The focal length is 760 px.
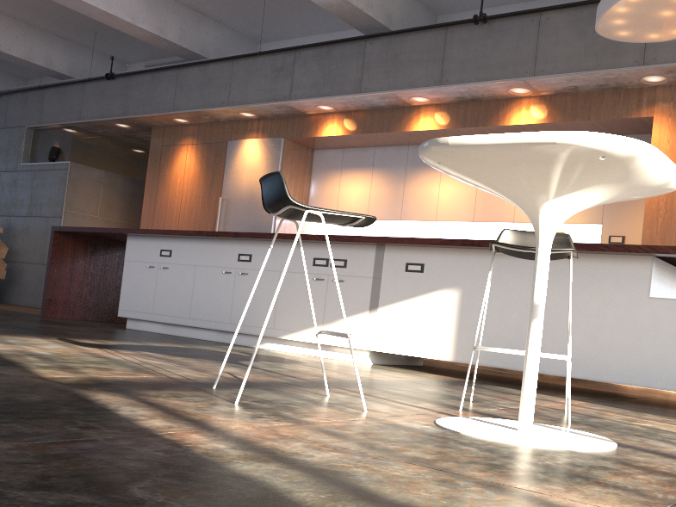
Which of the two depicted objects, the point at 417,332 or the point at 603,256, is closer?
the point at 603,256

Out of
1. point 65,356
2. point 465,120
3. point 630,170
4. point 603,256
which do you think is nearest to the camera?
point 630,170

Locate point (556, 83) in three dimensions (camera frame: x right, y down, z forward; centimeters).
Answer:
(204, -158, 706)

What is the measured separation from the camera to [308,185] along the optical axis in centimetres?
989

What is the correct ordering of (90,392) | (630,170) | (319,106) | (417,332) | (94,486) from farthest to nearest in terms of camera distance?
(319,106) > (417,332) > (90,392) > (630,170) > (94,486)

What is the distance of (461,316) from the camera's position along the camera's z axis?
5291 millimetres

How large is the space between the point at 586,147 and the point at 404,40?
19.9ft

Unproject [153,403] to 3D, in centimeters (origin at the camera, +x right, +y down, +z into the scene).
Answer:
(-57, 47, 242)

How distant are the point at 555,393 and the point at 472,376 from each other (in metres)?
0.99

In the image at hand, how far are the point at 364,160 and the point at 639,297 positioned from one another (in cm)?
529

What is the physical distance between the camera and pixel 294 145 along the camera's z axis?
9652 mm

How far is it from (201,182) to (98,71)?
3.26 m

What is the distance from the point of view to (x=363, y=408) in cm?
274

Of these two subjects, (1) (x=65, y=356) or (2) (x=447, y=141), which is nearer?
(2) (x=447, y=141)

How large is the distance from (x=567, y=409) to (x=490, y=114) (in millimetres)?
4891

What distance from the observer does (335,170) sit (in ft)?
31.8

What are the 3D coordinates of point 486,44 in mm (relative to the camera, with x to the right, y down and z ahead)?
(1430, -2006, 7352)

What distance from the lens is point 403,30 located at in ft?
25.8

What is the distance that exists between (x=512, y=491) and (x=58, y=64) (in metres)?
11.6

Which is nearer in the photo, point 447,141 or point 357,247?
point 447,141

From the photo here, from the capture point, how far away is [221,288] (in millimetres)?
6805

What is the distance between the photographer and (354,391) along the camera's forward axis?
11.4ft

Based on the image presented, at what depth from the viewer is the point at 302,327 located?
6172 mm
